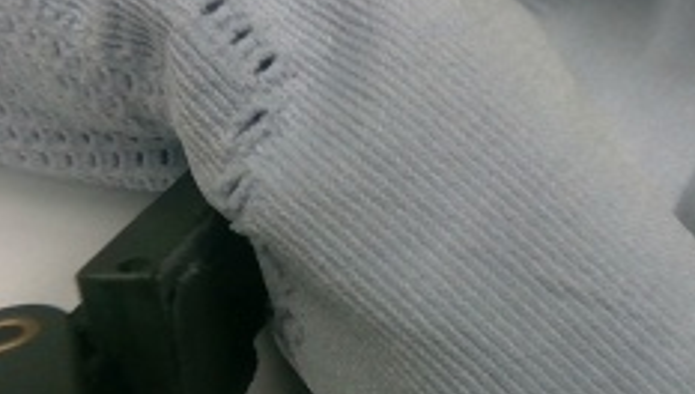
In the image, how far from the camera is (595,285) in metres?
0.068

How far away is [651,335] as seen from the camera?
0.066 m

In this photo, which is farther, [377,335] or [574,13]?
[574,13]

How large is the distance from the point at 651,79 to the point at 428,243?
2.82 inches

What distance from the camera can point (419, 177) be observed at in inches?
2.83

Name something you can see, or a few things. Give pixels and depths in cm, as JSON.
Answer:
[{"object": "pale blue knit garment", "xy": [487, 305], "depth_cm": 6.9}]

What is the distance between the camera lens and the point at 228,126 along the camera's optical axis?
0.077m

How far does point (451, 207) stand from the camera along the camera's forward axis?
7.1 centimetres

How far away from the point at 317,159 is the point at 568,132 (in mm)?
30

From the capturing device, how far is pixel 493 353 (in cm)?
6.8

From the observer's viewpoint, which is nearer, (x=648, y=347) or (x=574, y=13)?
(x=648, y=347)

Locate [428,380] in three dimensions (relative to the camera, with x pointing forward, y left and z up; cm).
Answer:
(7.0, -0.9, -2.0)

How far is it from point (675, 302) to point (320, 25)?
52mm

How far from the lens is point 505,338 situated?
68 millimetres

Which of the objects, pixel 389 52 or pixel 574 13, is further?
pixel 574 13

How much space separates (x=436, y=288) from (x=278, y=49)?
34 mm

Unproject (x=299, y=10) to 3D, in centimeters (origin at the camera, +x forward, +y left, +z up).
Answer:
(8.1, 0.5, 2.2)

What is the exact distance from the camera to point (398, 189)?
7.2 cm
